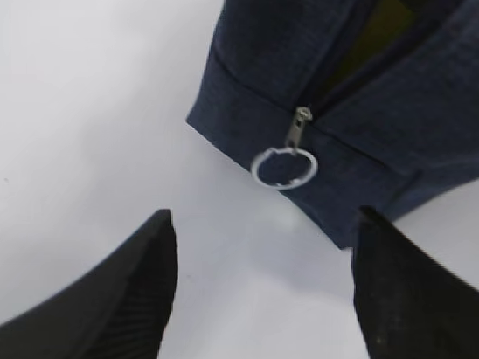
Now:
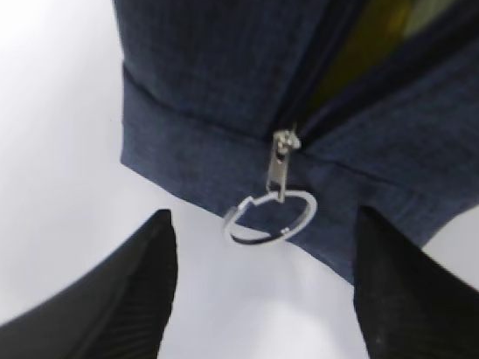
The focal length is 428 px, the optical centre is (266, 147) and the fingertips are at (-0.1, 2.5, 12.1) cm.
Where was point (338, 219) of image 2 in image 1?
[330, 180]
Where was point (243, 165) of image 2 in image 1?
[274, 126]
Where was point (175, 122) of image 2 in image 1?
[237, 91]
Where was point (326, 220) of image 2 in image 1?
[322, 180]
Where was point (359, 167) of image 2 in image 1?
[347, 141]
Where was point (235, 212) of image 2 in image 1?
[262, 156]
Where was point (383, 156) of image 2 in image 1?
[362, 135]
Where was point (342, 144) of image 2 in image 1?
[337, 122]
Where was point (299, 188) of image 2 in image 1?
[307, 150]
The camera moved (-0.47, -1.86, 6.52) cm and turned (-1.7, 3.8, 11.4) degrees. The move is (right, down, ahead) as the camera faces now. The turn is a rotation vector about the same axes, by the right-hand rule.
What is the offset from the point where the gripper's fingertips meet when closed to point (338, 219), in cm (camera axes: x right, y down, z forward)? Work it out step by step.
Match in image 1: (330, 180)
Lens distortion: small
Corrected for the turn = (330, 180) rotated by (1.7, -3.8, -11.4) degrees = (305, 157)
Disparity in y = 157 - 219 = -62 px
Pixels from centre = 157 - 147 = 10 px
Depth = (focal length · move down - pixels from centre · move ahead) / disparity = (428 · (-1.86) - 10 · 6.52) / (-62) = (-796.08 - 65.2) / (-62) = -861.28 / (-62) = 13.9 cm
Right of the camera = (x - centre x) · depth / focal length = (338 - 266) · 13.9 / 428 = 2.3 cm
Down from the camera = (y - centre y) · depth / focal length = (219 - 147) · 13.9 / 428 = 2.3 cm
From the fingertips = (right, down, depth) - fingertips = (2.3, 2.3, 13.9) - (-0.1, 2.5, 12.1) = (2.4, -0.2, 1.8) cm
Between the fingers? no
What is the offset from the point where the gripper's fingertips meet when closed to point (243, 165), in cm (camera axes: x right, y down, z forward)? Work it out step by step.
Match in image 1: (274, 126)
Lens distortion: small
Corrected for the turn = (274, 126) rotated by (1.7, -3.8, -11.4) degrees = (240, 115)
Disparity in y = 115 - 165 = -50 px
Pixels from centre = 115 - 147 = -32 px
Depth = (focal length · move down - pixels from centre · move ahead) / disparity = (428 · (-1.86) - (-32) · 6.52) / (-50) = (-796.08 - (-208.64)) / (-50) = -587.44 / (-50) = 11.7 cm
Right of the camera = (x - centre x) · depth / focal length = (243 - 266) · 11.7 / 428 = -0.6 cm
Down from the camera = (y - centre y) · depth / focal length = (165 - 147) · 11.7 / 428 = 0.5 cm
From the fingertips = (right, down, depth) - fingertips = (-0.6, 0.5, 11.7) - (-0.1, 2.5, 12.1) = (-0.5, -2.0, -0.4) cm
Between the fingers? no
